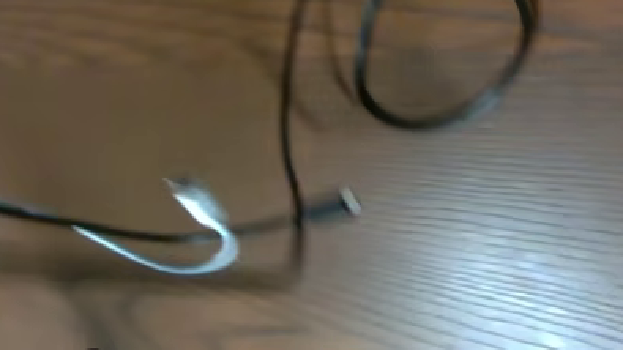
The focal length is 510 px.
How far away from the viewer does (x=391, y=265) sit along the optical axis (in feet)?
0.98

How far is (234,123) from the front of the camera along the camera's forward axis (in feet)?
1.14

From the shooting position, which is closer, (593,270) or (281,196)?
(593,270)

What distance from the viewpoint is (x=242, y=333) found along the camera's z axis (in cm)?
38.9

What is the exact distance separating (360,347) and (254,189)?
4.94 inches

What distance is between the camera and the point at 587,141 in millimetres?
224

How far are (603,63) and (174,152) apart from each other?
28.5 centimetres

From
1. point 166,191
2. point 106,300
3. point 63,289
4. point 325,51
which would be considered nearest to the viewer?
point 325,51

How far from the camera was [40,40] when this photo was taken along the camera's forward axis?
17.74 inches

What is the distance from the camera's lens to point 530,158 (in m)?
0.24

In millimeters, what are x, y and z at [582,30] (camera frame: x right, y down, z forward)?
(119, -63, 217)

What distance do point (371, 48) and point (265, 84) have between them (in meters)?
0.08

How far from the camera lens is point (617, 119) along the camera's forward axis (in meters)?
0.22

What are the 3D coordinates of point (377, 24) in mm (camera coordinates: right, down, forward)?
(36, -79, 273)

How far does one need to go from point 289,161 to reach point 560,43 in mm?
170

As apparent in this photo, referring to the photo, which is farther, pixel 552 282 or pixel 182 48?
pixel 182 48

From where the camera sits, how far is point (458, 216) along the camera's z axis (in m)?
0.27

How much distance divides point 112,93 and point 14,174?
0.622 ft

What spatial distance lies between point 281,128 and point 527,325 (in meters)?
0.18

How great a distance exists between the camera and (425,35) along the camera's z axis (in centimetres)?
25.9

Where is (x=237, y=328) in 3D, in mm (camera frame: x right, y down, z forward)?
(-56, 118, 391)

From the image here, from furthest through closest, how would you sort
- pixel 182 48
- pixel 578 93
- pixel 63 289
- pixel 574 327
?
pixel 63 289 > pixel 182 48 > pixel 574 327 > pixel 578 93

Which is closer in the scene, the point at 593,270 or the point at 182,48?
the point at 593,270
